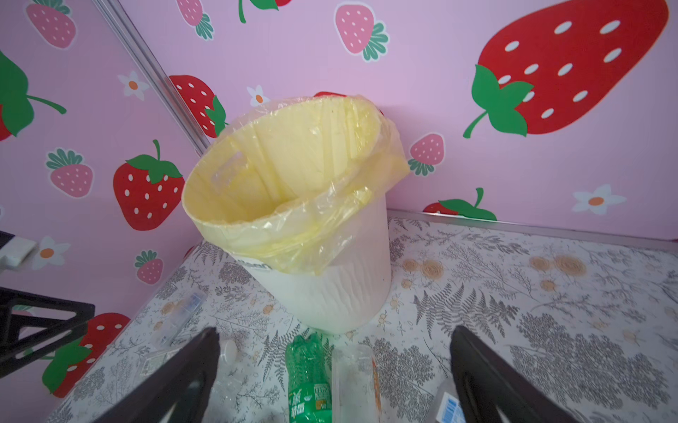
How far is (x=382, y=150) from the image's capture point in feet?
0.813

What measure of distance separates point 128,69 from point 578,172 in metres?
0.951

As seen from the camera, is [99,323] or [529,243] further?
[99,323]

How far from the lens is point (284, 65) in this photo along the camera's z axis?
47.9cm

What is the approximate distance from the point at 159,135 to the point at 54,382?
1.871 feet

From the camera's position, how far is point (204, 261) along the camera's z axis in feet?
2.118

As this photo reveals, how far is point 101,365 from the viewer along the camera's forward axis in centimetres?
50.9

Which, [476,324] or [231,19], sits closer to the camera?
[476,324]

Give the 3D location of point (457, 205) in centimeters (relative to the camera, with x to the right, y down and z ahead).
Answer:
(27.1, -0.2, 52.8)

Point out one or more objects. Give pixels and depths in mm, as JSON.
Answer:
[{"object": "bin", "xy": [330, 289], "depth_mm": 312}]

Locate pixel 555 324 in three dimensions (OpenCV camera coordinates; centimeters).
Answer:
(32.4, 16.3, 34.8)

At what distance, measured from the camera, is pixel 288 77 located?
0.494 meters

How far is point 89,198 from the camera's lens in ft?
1.749

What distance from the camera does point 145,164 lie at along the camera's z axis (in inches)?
24.48

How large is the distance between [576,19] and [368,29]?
0.856ft

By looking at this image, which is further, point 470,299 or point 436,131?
point 436,131

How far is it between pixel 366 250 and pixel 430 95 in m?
0.281

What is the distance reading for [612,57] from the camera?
0.293 m
